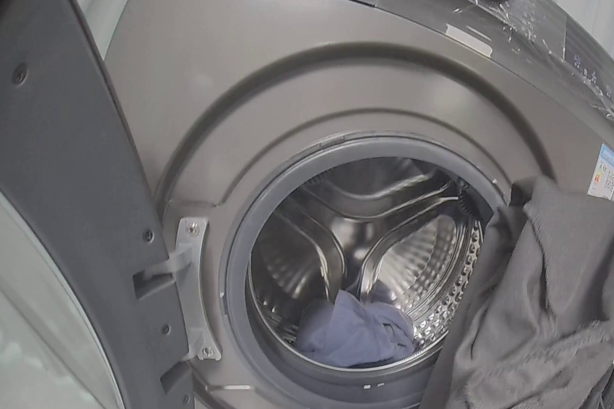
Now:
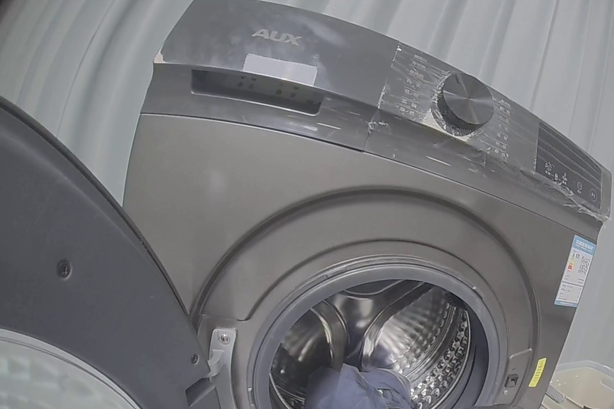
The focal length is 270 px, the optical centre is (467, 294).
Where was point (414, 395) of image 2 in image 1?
[417, 334]
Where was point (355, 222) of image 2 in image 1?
[359, 86]
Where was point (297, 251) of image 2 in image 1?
[287, 117]
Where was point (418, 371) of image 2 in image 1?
[421, 309]
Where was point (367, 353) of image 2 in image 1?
[366, 289]
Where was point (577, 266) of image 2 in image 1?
[604, 180]
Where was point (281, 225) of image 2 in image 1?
[270, 85]
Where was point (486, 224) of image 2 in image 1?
[510, 108]
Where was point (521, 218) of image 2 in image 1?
[548, 108]
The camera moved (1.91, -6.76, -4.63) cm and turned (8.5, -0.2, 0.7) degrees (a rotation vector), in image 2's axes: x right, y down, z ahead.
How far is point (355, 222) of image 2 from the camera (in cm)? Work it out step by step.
Match in image 1: (359, 86)
Lens distortion: too large to triangulate
Estimated depth: about 24.1 cm
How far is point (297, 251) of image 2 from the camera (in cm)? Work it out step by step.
Match in image 1: (287, 117)
Lens distortion: too large to triangulate
Estimated depth: about 22.1 cm
